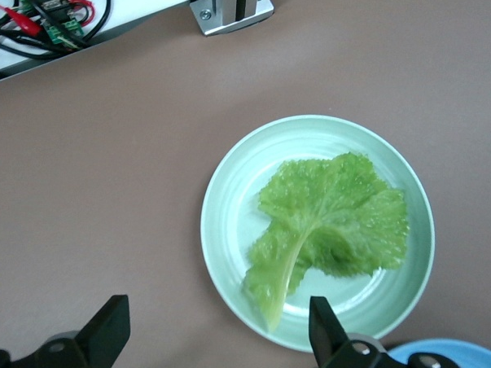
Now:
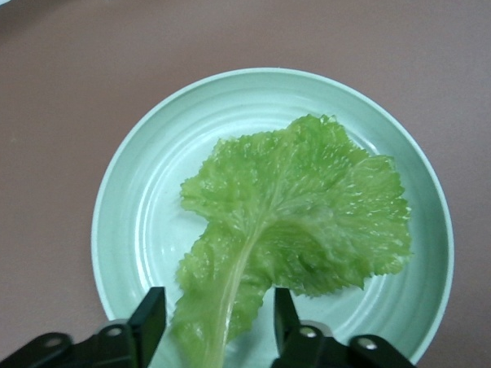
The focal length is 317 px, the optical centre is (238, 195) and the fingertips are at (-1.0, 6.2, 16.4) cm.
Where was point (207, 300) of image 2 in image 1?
[272, 272]
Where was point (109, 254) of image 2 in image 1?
[208, 235]
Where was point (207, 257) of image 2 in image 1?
[271, 244]
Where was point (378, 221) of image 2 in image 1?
[387, 234]
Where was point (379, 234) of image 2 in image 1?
[386, 243]
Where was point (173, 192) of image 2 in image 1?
[248, 195]
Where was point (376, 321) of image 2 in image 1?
[375, 298]
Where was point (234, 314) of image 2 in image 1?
[287, 282]
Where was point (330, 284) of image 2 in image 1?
[349, 271]
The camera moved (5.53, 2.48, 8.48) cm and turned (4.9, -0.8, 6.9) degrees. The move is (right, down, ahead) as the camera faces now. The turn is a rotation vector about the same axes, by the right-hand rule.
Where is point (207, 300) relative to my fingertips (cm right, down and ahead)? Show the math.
In image 1: (272, 272)
Lens distortion: small
Without the rotation = (272, 272) rotated by (-4.9, 0.8, -6.9) degrees = (288, 296)
Disparity in x = 288 - 207 = 81 px
Pixels from centre = 288 - 238 = 50 px
Depth = (focal length * move right - pixels from centre * move ahead) / disparity = (317 * 5.53 - 50 * 8.48) / 81 = (1753.01 - 424) / 81 = 1329.01 / 81 = 16.4 cm
Right of the camera = (x - centre x) * depth / focal length = (207 - 238) * 16.4 / 317 = -1.6 cm
Down from the camera = (y - centre y) * depth / focal length = (300 - 195) * 16.4 / 317 = 5.4 cm
From the fingertips = (right, down, depth) - fingertips = (-1.6, 5.4, 16.4) - (-1.0, 6.2, 16.4) = (-0.6, -0.8, 0.0) cm
Between the fingers? yes
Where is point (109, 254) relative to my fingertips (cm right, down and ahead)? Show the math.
In image 1: (208, 235)
Lens distortion: small
Without the rotation = (208, 235) rotated by (-4.9, 0.8, -6.9) degrees = (219, 266)
Disparity in x = 219 - 109 = 110 px
Pixels from centre = 219 - 238 = -19 px
Depth = (focal length * move right - pixels from centre * move ahead) / disparity = (317 * 5.53 - (-19) * 8.48) / 110 = (1753.01 - (-161.12)) / 110 = 1914.13 / 110 = 17.4 cm
Right of the camera = (x - centre x) * depth / focal length = (109 - 238) * 17.4 / 317 = -7.1 cm
Down from the camera = (y - centre y) * depth / focal length = (254 - 195) * 17.4 / 317 = 3.2 cm
From the fingertips = (right, down, depth) - fingertips = (-7.1, 3.2, 17.4) - (-1.0, 6.2, 16.4) = (-6.1, -3.0, 1.0) cm
Between the fingers? no
